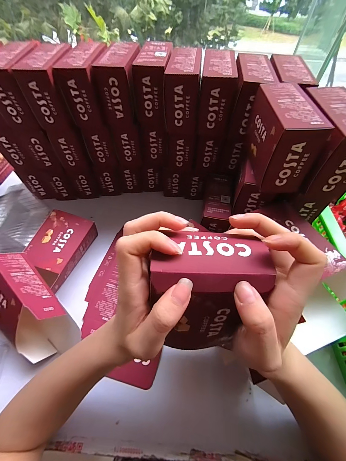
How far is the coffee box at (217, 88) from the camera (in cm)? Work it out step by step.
Opposite edges: (222, 50), (213, 138)
Real size ≈ 15.6 cm
Size in the image = √((222 - 213)² + (138 - 50)²) = 88 px
Focal length ≈ 200 px
Depth = focal length · real size / size in the image = 200 · 15.6 / 88 = 35.5 cm
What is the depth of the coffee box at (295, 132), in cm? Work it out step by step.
Opposite edges: (288, 83), (288, 194)
Real size ≈ 15.1 cm
Size in the image = 194 - 83 = 111 px
Depth = focal length · real size / size in the image = 200 · 15.1 / 111 = 27.2 cm
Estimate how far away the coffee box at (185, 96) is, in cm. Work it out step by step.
Opposite edges: (184, 47), (177, 134)
Real size ≈ 15.3 cm
Size in the image = √((184 - 177)² + (134 - 47)²) = 87 px
Depth = focal length · real size / size in the image = 200 · 15.3 / 87 = 35.2 cm
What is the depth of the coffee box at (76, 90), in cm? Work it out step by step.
Opposite edges: (84, 42), (80, 129)
Real size ≈ 15.3 cm
Size in the image = √((84 - 80)² + (129 - 42)²) = 87 px
Depth = focal length · real size / size in the image = 200 · 15.3 / 87 = 35.2 cm
